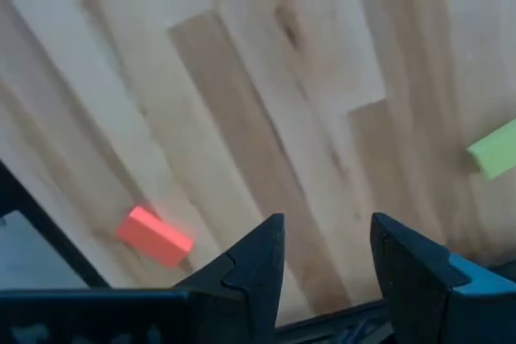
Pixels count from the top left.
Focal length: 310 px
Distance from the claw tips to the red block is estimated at 0.219 m.
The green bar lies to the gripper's right.
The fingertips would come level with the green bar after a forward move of 0.133 m.
